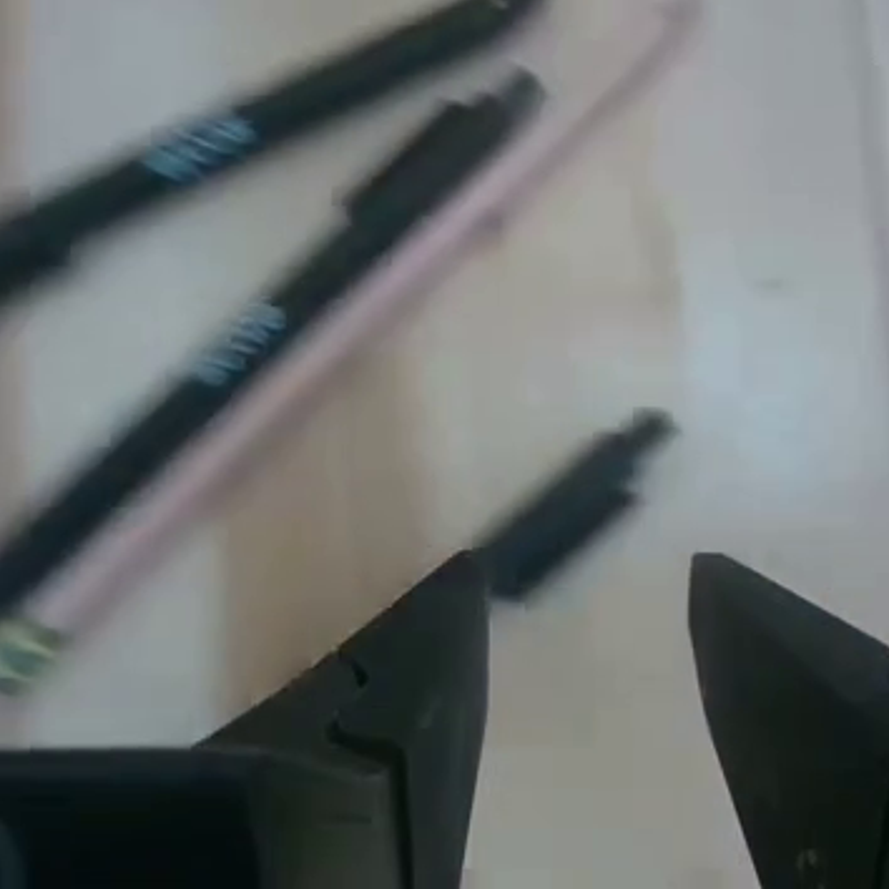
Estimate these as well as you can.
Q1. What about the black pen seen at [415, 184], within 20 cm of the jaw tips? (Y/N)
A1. Y

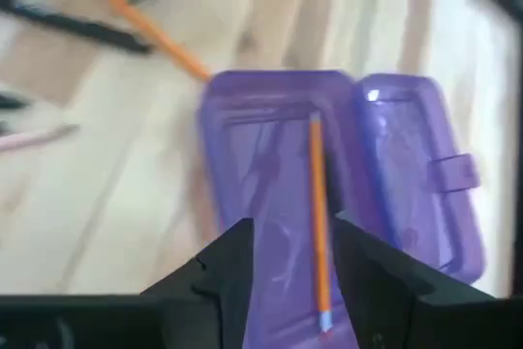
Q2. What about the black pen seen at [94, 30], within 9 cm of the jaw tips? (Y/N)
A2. N

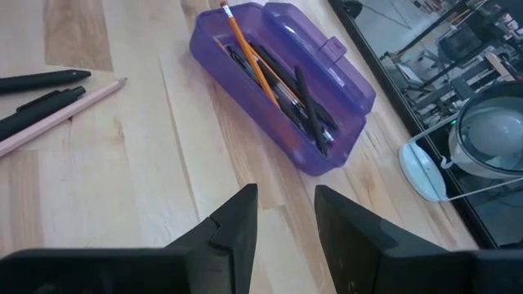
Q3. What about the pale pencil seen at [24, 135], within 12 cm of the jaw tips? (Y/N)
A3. N

